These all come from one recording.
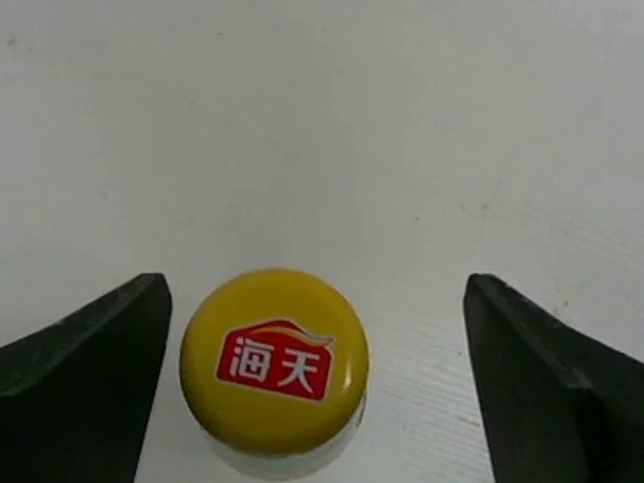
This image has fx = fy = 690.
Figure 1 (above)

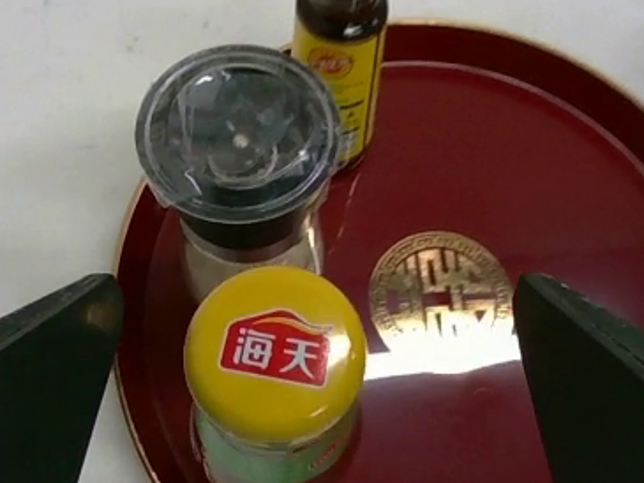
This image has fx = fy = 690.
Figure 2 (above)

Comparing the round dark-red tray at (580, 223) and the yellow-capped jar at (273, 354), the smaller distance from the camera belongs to the yellow-capped jar.
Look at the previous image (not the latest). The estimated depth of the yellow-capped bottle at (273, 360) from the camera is 121 millimeters.
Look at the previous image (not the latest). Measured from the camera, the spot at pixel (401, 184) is 332 millimeters away.
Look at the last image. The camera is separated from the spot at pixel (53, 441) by 120 millimeters.
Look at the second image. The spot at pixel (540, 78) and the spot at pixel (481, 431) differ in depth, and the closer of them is the spot at pixel (481, 431).
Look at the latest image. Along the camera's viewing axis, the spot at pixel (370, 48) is 268 millimeters out.
